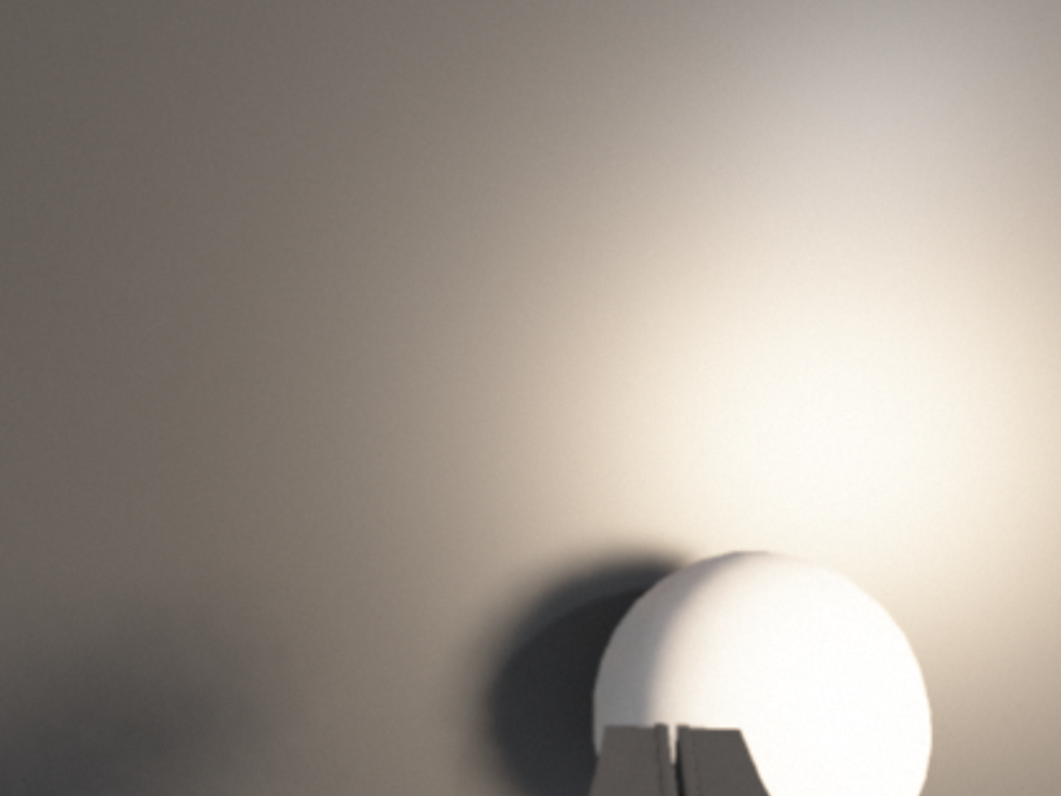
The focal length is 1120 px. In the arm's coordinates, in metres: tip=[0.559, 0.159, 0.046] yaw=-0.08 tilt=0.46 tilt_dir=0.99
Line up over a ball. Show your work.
Ball: at (786, 691)
Where the gripper would land: (512, 626)
Gap right in the image: about 0.032 m
Gap up in the image: about -0.003 m
Image right, in the arm's axes = (cos(yaw), sin(yaw)) = (cos(-0.08), sin(-0.08)) = (0.997, -0.080)
Image up, in the arm's axes = (-sin(yaw), cos(yaw)) = (0.080, 0.997)
Move = gap right * image right + gap up * image up = 0.032 * (0.997, -0.080) + (-0.003) * (0.080, 0.997) = (0.032, -0.006) m
Target = tip + move = (0.559, 0.159) + (0.032, -0.006) = (0.591, 0.153) m
Length of the move = sqrt(0.032^2 + (-0.006)^2) = 0.033 m
Already lined up (within 0.02 m)? 0.033 >= 0.02, so no
